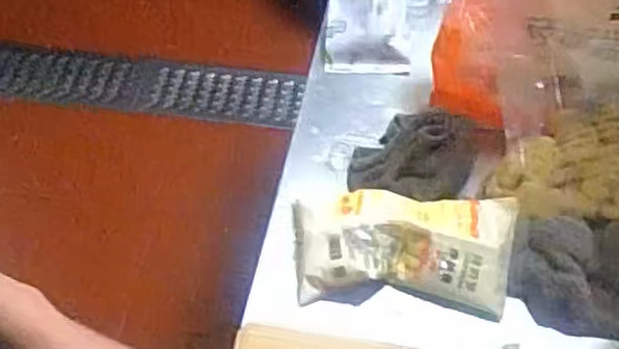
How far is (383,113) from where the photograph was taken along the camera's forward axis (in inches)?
35.20

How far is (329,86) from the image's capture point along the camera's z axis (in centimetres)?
93.4

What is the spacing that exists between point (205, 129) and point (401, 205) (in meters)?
1.177

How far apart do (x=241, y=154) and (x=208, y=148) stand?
0.086m

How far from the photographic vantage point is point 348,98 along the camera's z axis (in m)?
0.919

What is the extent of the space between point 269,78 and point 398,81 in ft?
3.619

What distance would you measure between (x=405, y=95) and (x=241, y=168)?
3.221 ft

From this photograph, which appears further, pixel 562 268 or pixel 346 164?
pixel 346 164

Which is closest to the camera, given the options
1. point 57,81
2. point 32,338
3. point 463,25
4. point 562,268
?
point 32,338

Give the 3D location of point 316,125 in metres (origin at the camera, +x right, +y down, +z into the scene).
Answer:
(0.008, -0.060, 0.893)

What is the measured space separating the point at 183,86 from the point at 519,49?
1.374 m

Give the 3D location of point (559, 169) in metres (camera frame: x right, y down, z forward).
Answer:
(0.266, -0.005, 0.775)

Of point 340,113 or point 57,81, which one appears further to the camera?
point 57,81

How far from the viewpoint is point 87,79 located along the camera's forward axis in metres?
2.041

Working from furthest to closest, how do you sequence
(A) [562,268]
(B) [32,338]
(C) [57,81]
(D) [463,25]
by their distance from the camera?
(C) [57,81] > (D) [463,25] > (A) [562,268] > (B) [32,338]

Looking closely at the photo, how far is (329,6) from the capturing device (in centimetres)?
94.7

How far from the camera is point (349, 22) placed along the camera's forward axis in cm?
94.3

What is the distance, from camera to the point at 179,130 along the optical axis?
188.8cm

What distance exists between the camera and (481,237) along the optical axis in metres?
0.765

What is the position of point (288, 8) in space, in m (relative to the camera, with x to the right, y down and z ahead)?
(-0.061, -0.477, 2.109)

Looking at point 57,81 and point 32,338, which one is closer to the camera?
point 32,338

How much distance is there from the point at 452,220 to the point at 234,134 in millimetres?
1181

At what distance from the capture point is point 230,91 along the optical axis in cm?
203.9
